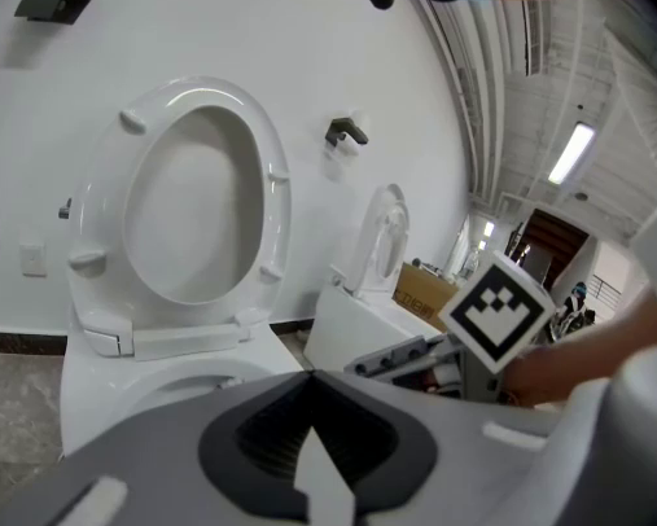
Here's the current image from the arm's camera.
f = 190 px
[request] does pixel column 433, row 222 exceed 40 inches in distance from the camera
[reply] Yes
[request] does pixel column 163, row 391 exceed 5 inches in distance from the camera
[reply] Yes
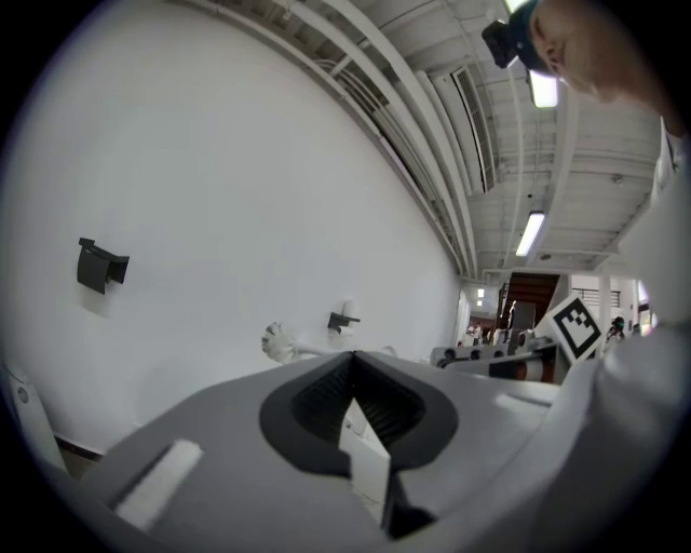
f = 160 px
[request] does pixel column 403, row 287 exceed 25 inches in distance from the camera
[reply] Yes
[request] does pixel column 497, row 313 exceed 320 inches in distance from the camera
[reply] No
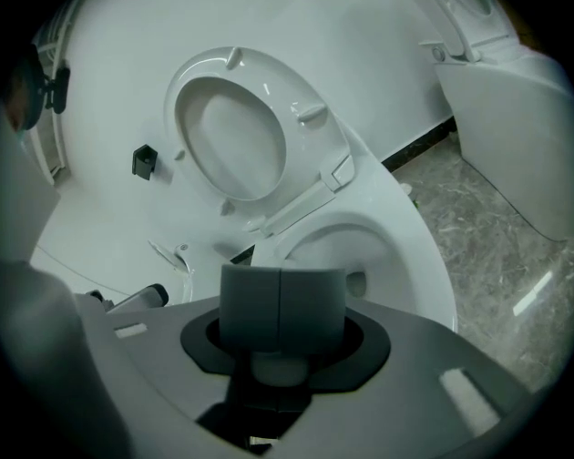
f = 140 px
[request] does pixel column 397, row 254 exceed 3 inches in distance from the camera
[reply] Yes
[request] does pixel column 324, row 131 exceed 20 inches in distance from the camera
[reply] No
